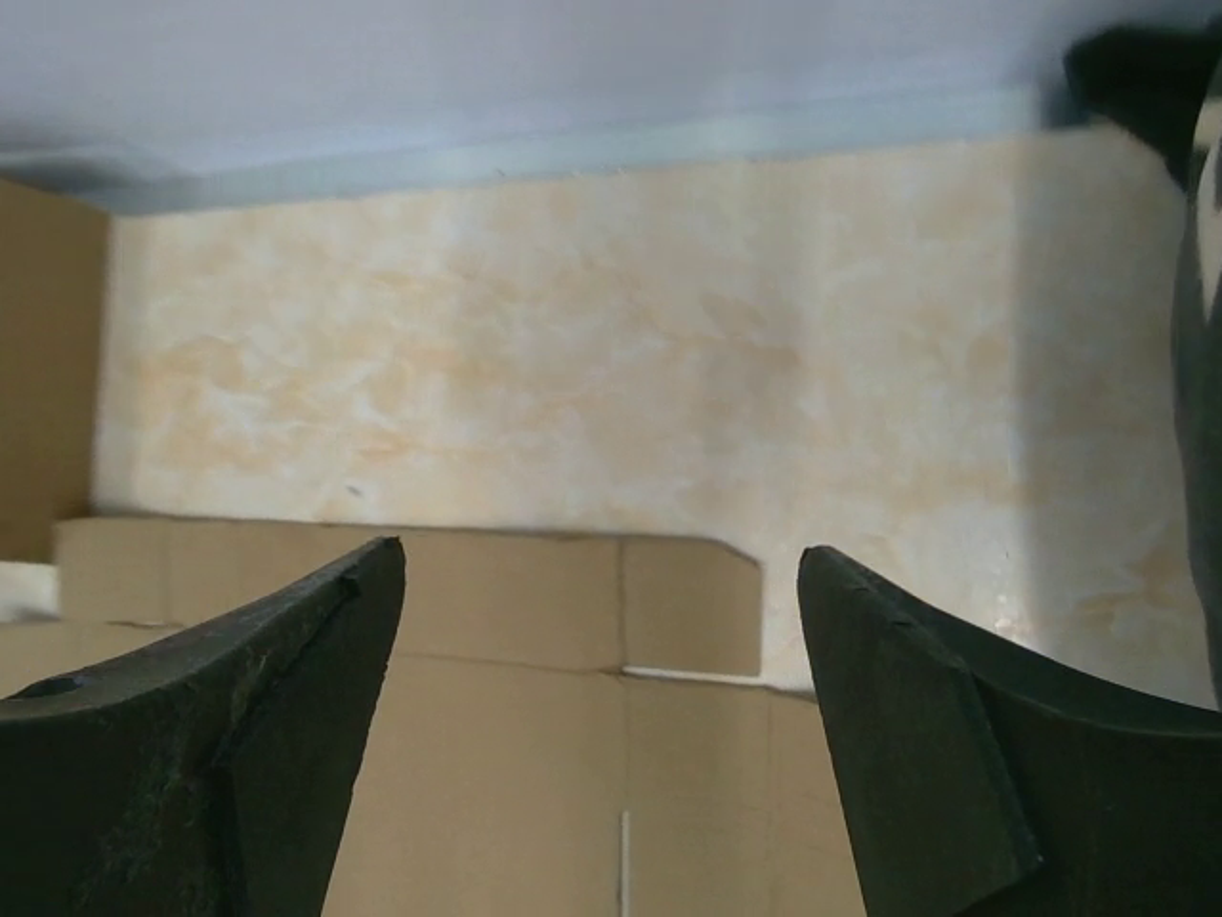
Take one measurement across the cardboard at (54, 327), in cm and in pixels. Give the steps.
Physical span ≈ 16.7 cm
Opposite edges: (54, 197), (54, 522)
Span in the image = 522 - 197 = 325 px
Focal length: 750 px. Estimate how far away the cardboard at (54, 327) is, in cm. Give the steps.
Distance from the camera = focal length * physical span / span in the image = 750 * 16.7 / 325 = 38.5 cm
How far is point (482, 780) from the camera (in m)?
0.347
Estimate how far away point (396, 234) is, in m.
0.353
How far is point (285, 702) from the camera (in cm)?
9.5
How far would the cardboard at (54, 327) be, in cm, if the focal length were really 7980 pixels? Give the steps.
Distance from the camera = focal length * physical span / span in the image = 7980 * 16.7 / 325 = 410.0 cm
